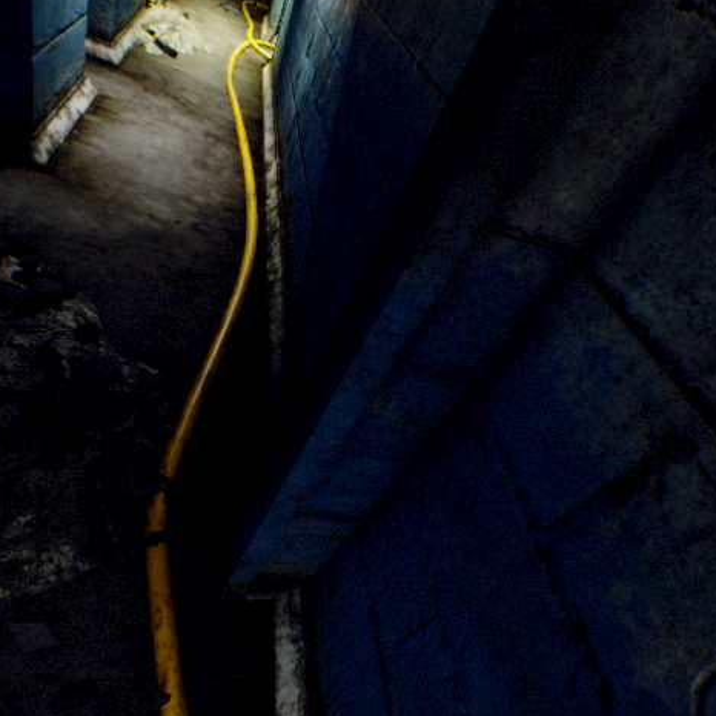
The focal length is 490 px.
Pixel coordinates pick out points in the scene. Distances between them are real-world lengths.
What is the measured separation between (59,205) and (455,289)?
10.1 feet

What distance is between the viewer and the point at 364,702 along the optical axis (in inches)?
47.8

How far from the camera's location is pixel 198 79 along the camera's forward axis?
596 centimetres

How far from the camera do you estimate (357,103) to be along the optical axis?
259 cm

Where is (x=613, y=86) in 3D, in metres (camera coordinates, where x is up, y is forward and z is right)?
(0.38, 0.76, 0.36)

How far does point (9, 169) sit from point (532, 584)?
377 cm

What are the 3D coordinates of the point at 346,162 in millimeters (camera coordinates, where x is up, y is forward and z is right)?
(954, 2541, -68)

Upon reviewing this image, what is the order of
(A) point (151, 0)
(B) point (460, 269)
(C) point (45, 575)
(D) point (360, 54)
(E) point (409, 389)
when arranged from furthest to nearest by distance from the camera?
(A) point (151, 0) → (D) point (360, 54) → (C) point (45, 575) → (E) point (409, 389) → (B) point (460, 269)

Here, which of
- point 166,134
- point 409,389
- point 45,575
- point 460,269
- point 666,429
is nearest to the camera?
point 666,429

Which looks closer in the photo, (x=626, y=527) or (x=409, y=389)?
(x=626, y=527)

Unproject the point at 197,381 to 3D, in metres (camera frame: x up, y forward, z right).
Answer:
(-0.13, 2.41, -0.81)

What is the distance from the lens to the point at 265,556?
1.51 m

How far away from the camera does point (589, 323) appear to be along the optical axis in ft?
2.89

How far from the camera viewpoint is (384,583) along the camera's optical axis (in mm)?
1270

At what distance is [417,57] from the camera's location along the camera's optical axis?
77.0 inches

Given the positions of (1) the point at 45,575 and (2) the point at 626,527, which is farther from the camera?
(1) the point at 45,575

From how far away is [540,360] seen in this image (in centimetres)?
96

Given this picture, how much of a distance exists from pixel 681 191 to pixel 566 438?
1.35 feet

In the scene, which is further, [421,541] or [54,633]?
[54,633]

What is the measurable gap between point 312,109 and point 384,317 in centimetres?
323

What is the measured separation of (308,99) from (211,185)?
3.32 ft

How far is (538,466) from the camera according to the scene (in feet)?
2.94

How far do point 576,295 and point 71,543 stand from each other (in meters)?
1.73
